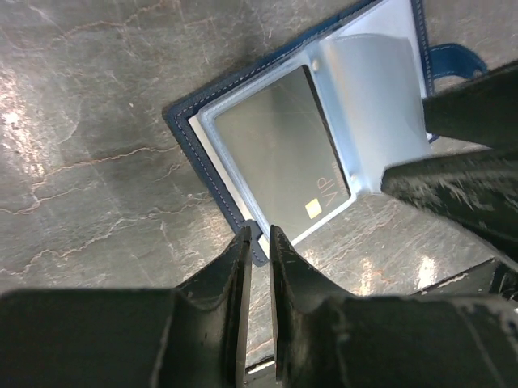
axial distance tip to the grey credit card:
44 millimetres
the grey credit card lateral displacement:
right 7 millimetres
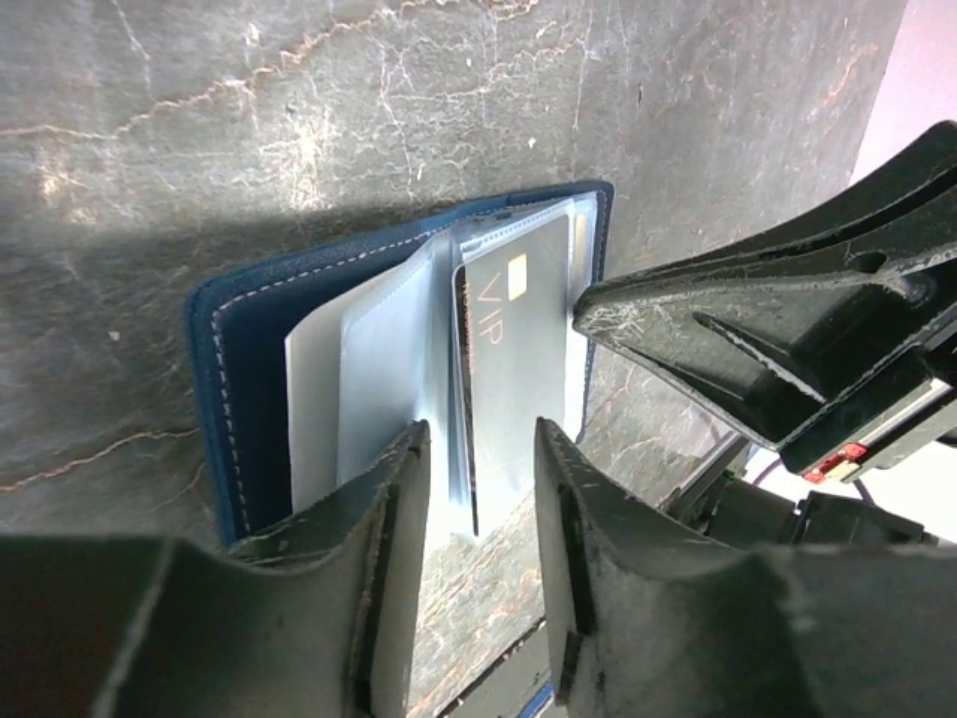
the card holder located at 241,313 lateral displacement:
left 43 millimetres
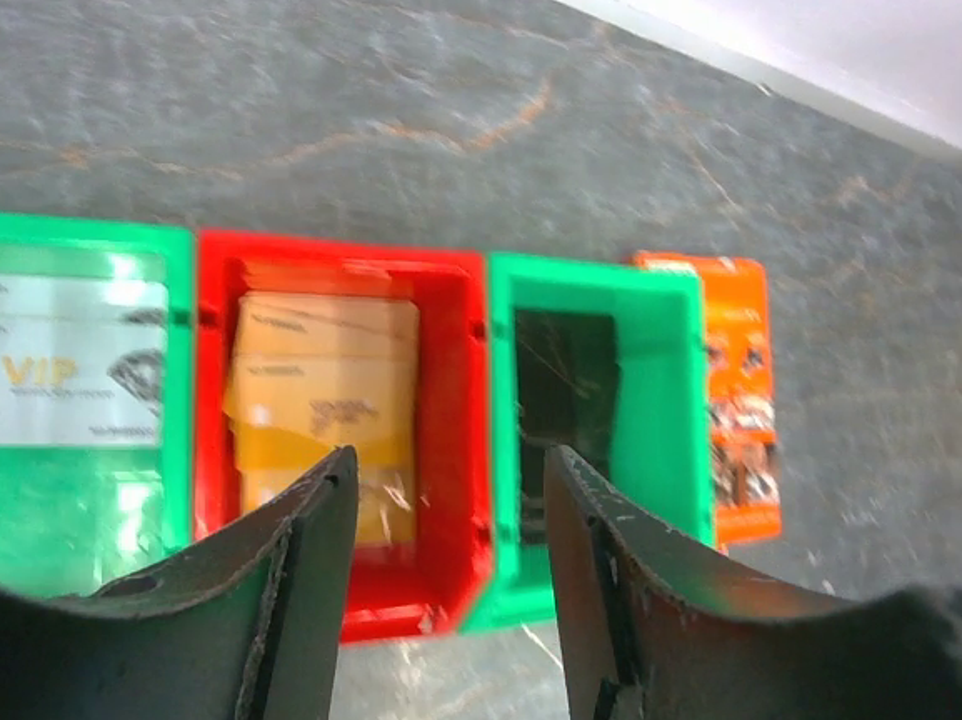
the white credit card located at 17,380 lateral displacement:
left 184 millimetres
